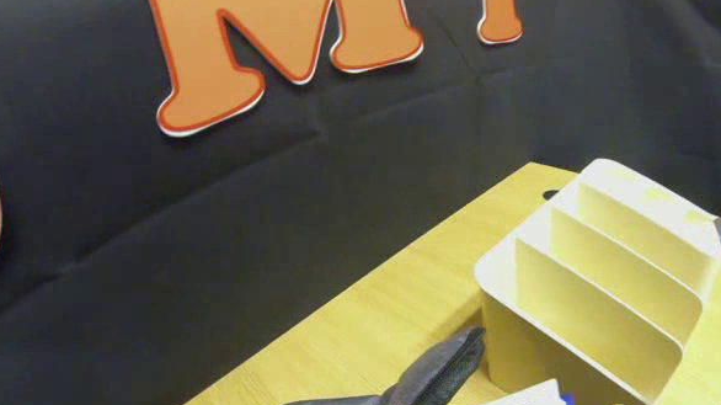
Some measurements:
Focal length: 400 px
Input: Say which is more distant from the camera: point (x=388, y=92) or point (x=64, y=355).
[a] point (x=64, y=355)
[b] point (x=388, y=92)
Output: [b]
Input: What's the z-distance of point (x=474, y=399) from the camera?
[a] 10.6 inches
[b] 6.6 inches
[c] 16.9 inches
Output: [c]
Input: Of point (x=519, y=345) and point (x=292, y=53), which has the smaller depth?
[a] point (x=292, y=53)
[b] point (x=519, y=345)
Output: [b]
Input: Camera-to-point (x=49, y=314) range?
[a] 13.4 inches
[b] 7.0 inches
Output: [a]
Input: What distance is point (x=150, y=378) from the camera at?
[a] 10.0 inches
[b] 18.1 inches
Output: [b]
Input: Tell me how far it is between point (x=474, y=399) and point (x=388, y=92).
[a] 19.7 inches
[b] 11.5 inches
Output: [a]
